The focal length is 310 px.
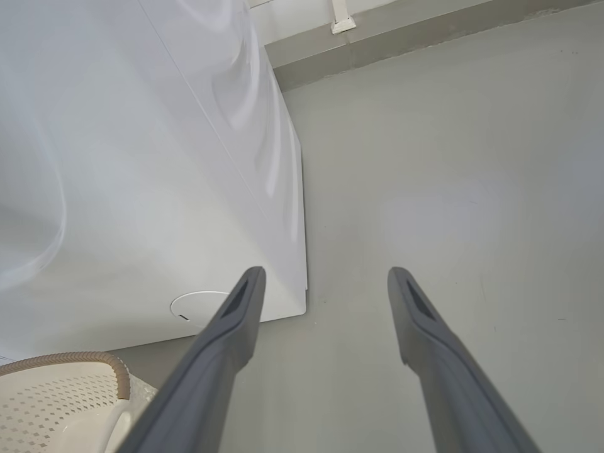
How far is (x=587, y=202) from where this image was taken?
383mm

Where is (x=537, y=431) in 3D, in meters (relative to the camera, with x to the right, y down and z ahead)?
(0.216, 0.189, 0.262)

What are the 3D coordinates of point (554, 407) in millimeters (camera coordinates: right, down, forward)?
(239, 172, 270)

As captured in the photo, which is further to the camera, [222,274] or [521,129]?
[521,129]

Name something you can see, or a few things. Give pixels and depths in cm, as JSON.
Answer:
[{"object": "wall skirting", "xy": [417, 31], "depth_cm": 74.7}, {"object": "white washing machine", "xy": [134, 158], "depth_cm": 21.2}]

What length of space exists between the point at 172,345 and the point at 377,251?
33.2 cm

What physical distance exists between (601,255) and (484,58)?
0.532 meters

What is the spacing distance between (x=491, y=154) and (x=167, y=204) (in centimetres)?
49.8

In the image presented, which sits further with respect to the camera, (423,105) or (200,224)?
(423,105)

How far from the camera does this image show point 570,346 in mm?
295

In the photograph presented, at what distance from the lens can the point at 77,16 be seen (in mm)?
150

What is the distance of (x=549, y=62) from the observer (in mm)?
589

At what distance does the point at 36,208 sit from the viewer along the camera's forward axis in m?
0.268

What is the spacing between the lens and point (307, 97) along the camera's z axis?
2.642 feet

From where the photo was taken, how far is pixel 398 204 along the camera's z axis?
1.616 feet

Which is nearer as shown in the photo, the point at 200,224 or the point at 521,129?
the point at 200,224

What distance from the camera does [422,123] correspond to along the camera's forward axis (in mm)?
600

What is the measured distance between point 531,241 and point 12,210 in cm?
56.4
